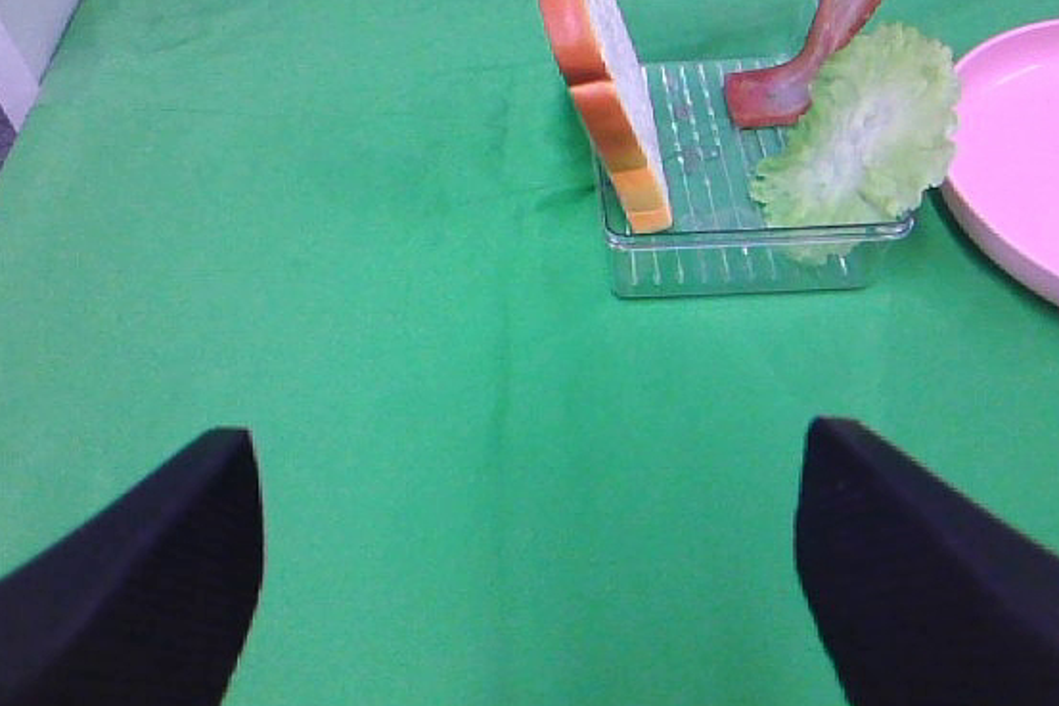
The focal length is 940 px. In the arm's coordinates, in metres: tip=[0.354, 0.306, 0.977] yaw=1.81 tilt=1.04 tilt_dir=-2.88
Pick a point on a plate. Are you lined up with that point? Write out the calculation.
Plate: pixel (1040, 188)
Where the gripper would land, going straight down: below the picture
Error right in the picture ≈ 0.250 m
Error up in the picture ≈ 0.260 m
Picture right, in the arm's axes = (cos(yaw), sin(yaw)) = (cos(1.81), sin(1.81)) = (-0.237, 0.972)
Picture up, in the arm's axes = (-sin(yaw), cos(yaw)) = (-0.972, -0.237)
Move = error right × picture right + error up × picture up = 0.250 × (-0.237, 0.972) + 0.260 × (-0.972, -0.237) = (-0.312, 0.181) m
Target = tip + move = (0.354, 0.306) + (-0.312, 0.181) = (0.042, 0.487) m
Length of the move = √((-0.312)² + 0.181²) = 0.361 m
Lined up (within 0.02 m)? 0.361 ≥ 0.02, so no
